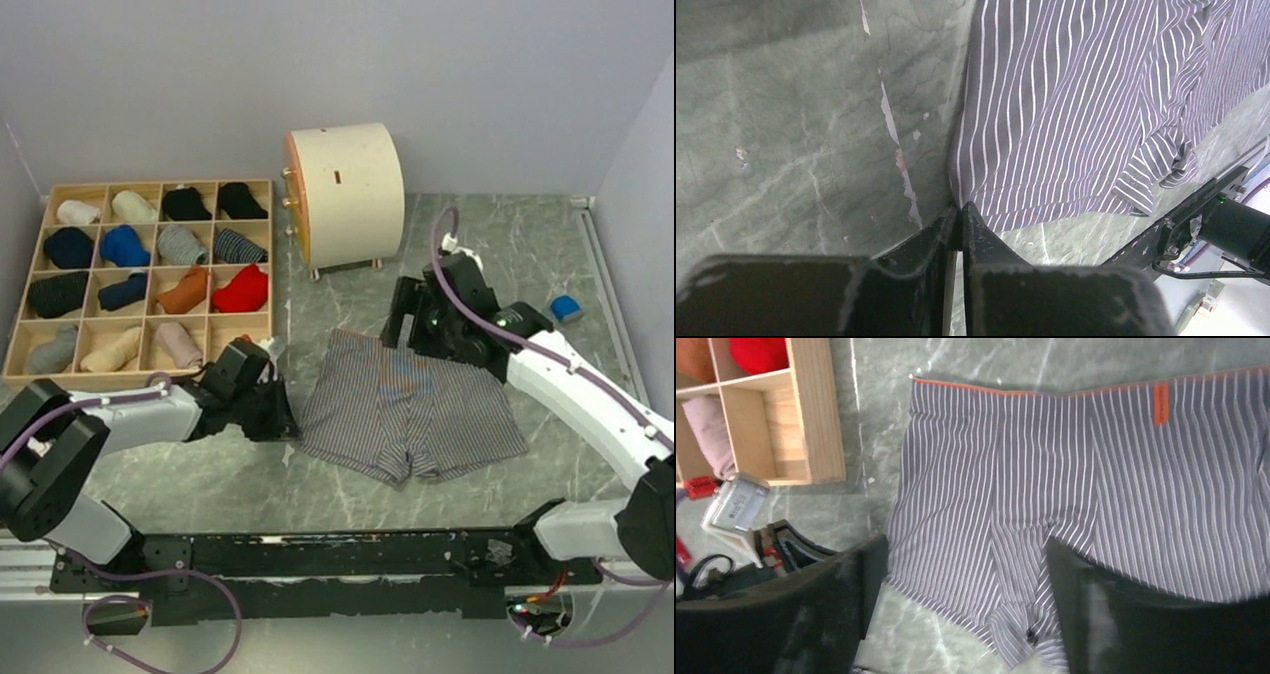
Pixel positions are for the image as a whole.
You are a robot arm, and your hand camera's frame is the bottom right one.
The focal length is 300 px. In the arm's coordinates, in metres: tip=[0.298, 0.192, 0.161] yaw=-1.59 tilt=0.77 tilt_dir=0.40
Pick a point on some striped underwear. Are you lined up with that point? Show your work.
Striped underwear: pixel (1068, 478)
Going straight down, the gripper lands at: (1032, 498)
Offset right in the image ≈ 0.032 m
Offset up in the image ≈ 0.020 m
Image right, in the arm's axes = (cos(yaw), sin(yaw)) = (cos(-1.59), sin(-1.59)) = (-0.019, -1.000)
Image up, in the arm's axes = (-sin(yaw), cos(yaw)) = (1.000, -0.019)
Move = offset right × image right + offset up × image up = 0.032 × (-0.019, -1.000) + 0.020 × (1.000, -0.019) = (0.019, -0.032) m
New position = tip + move = (0.298, 0.192) + (0.019, -0.032) = (0.317, 0.160) m
Distance to move = √(0.019² + (-0.032)²) = 0.037 m
Lined up (within 0.02 m)? 0.037 ≥ 0.02, so no
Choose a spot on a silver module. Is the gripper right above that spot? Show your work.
Silver module: pixel (735, 502)
Going straight down, the gripper lands at: (1032, 498)
Offset right in the image ≈ -0.203 m
Offset up in the image ≈ 0.004 m
Image right, in the arm's axes = (cos(yaw), sin(yaw)) = (cos(-1.59), sin(-1.59)) = (-0.019, -1.000)
Image up, in the arm's axes = (-sin(yaw), cos(yaw)) = (1.000, -0.019)
Move = offset right × image right + offset up × image up = -0.203 × (-0.019, -1.000) + 0.004 × (1.000, -0.019) = (0.008, 0.203) m
New position = tip + move = (0.298, 0.192) + (0.008, 0.203) = (0.306, 0.395) m
Distance to move = √(0.008² + 0.203²) = 0.203 m
Lined up (within 0.02 m)? 0.203 ≥ 0.02, so no
